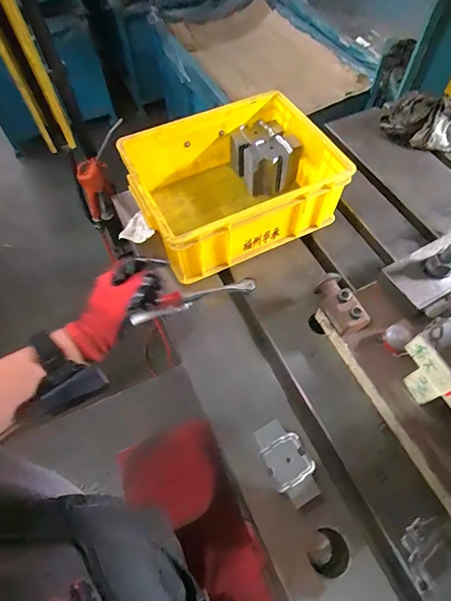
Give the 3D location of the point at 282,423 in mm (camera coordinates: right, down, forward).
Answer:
(79, 174, 493)

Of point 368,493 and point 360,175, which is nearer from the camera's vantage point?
point 368,493

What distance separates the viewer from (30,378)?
432mm

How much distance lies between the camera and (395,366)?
1.663 feet

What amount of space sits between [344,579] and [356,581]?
0.047ft

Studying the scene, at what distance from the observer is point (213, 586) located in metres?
0.484

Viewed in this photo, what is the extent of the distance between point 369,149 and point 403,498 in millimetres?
734

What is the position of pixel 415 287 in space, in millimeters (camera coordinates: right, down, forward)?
(289, -19, 532)

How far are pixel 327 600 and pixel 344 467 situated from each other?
0.145m

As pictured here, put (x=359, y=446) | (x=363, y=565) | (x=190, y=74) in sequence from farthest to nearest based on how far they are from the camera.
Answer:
(x=190, y=74)
(x=359, y=446)
(x=363, y=565)

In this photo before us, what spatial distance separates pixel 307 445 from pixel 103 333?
1.040ft

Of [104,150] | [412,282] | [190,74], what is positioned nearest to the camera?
[412,282]

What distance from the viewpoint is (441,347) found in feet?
1.367

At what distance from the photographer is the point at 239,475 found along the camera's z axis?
1.557 ft

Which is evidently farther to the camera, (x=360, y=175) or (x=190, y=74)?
(x=190, y=74)

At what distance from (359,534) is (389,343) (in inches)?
9.85

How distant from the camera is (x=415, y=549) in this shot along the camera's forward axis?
405 mm

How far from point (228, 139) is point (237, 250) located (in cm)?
27.0

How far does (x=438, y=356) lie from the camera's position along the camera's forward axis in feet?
1.369

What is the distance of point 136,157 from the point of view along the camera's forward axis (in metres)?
0.681

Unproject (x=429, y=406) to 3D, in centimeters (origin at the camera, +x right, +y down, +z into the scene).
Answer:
(27.1, 14.1, 46.7)

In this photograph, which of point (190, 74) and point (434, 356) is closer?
point (434, 356)

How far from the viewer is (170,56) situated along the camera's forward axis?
6.262ft
